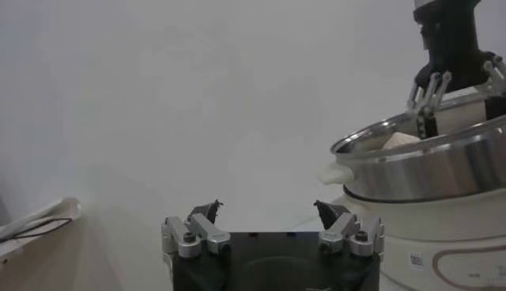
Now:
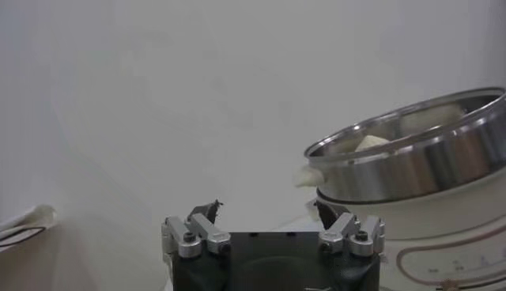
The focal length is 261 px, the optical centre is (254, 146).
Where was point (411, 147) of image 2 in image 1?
[449, 145]
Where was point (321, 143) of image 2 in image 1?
[347, 139]
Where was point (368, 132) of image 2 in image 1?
[397, 129]
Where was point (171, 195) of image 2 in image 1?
[192, 191]
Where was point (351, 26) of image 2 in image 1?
[376, 20]
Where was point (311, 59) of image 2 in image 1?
[334, 55]
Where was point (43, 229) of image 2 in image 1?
[70, 220]
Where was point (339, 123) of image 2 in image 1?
[362, 121]
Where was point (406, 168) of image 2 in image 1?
[444, 167]
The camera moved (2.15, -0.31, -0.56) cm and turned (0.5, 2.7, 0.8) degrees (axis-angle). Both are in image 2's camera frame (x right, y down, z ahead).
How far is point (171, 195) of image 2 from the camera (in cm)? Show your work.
Same point in image 1: (192, 191)
Lens distortion: small
Without the rotation = (192, 191) rotated by (-0.5, -2.7, -0.8) degrees = (179, 195)
Parallax in x = 179 − 171 = 8 px, too small to triangulate
Estimated depth ≈ 68.6 cm
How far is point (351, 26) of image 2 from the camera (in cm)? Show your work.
Same point in image 1: (376, 20)
Lens distortion: small
Without the rotation = (376, 20) rotated by (-0.5, -2.7, -0.8) degrees = (359, 24)
Parallax in x = 359 − 351 = 8 px, too small to triangulate
Estimated depth ≈ 72.9 cm
